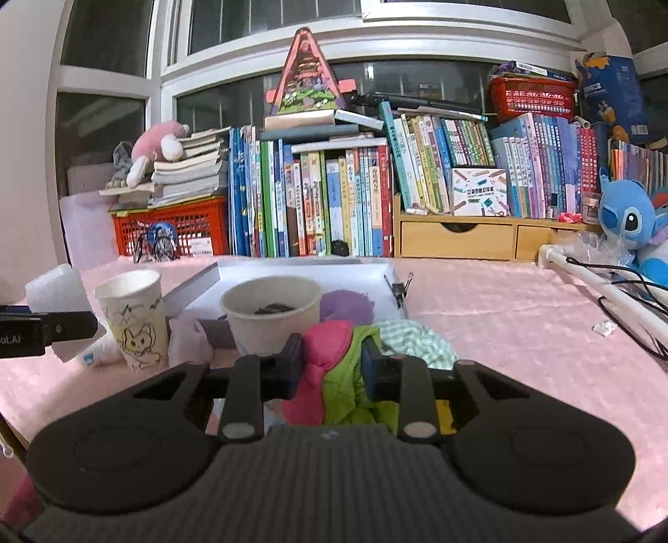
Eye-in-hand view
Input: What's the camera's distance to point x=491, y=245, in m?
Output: 0.561 meters
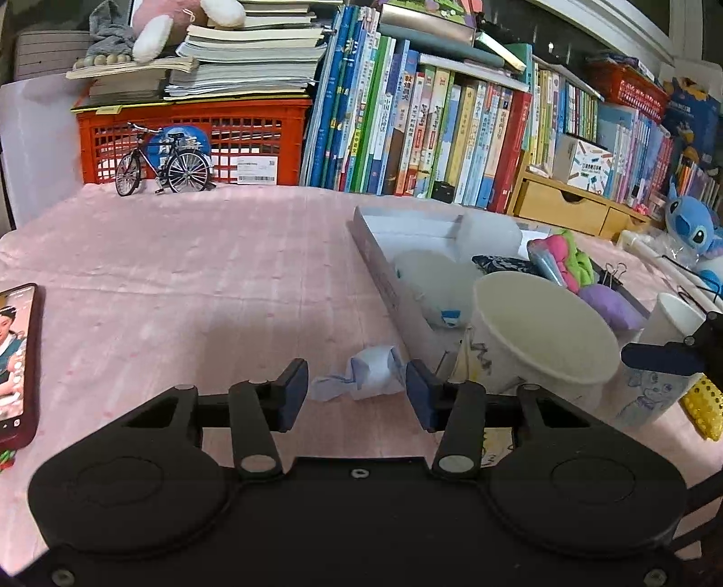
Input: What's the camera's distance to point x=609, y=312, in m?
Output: 0.264 meters
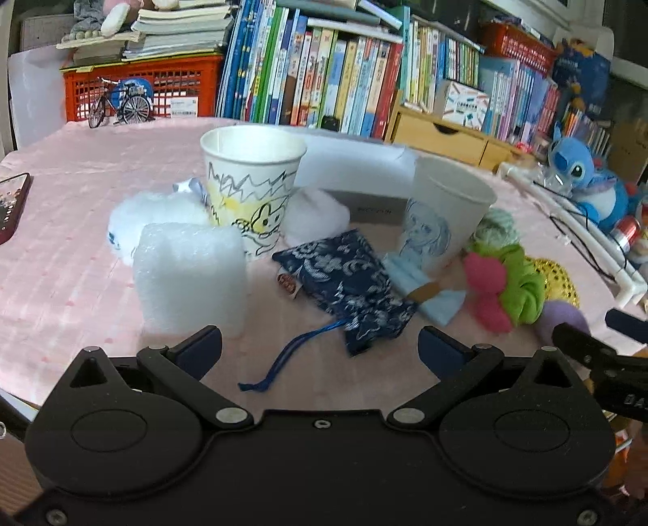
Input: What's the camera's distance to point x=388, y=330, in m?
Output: 0.178 meters
